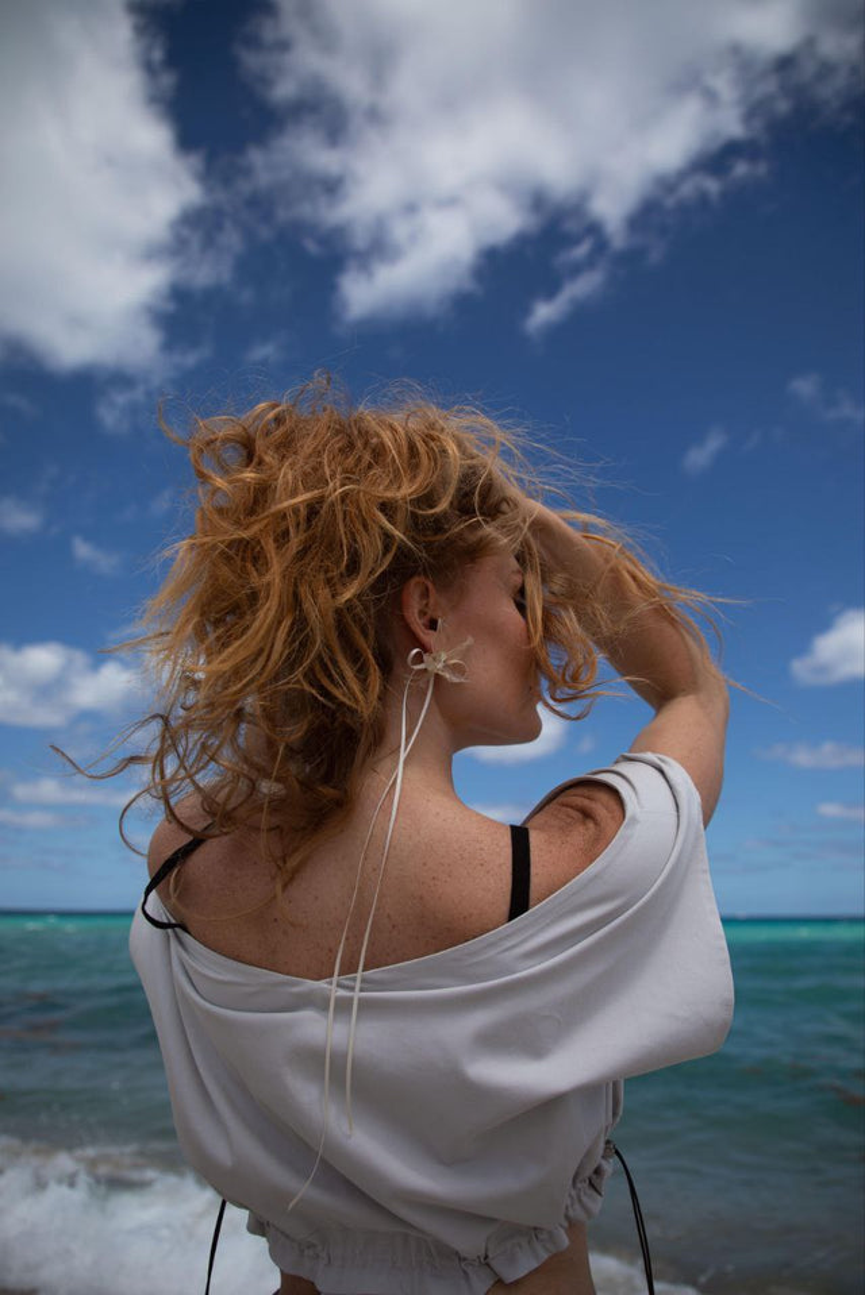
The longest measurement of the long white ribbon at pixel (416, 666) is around 45.5 centimeters.
